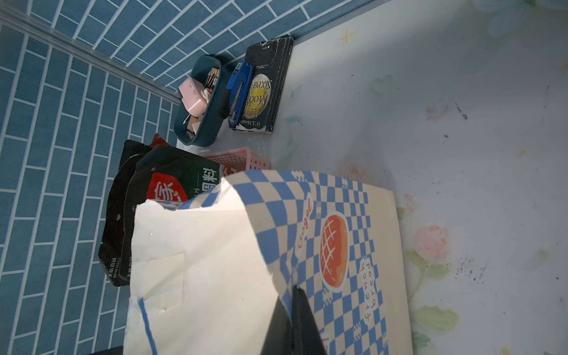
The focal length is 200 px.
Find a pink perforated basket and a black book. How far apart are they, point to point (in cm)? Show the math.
Pink perforated basket: at (233, 159), depth ≈ 46.4 cm
Black book: at (267, 56), depth ≈ 50.7 cm
Difference across the image ≈ 26.2 cm
Depth difference = 50.7 - 46.4 = 4.3 cm
Straight-line distance = sqrt(difference across the image^2 + depth difference^2) = sqrt(26.2^2 + 4.3^2) = 26.6 cm
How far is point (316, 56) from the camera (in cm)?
45.1
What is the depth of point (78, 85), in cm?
59.2
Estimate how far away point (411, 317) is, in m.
0.291
